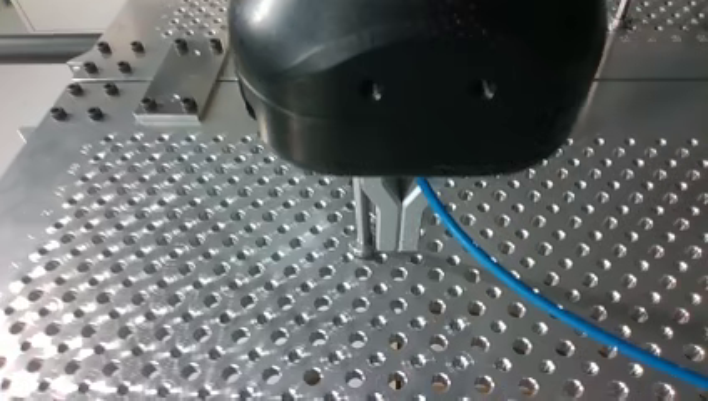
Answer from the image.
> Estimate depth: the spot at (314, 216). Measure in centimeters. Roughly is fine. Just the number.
31
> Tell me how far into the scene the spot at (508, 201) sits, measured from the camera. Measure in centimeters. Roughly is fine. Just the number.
31
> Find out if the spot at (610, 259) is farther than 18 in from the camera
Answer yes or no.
No
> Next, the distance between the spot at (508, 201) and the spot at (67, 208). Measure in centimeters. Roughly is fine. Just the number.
28
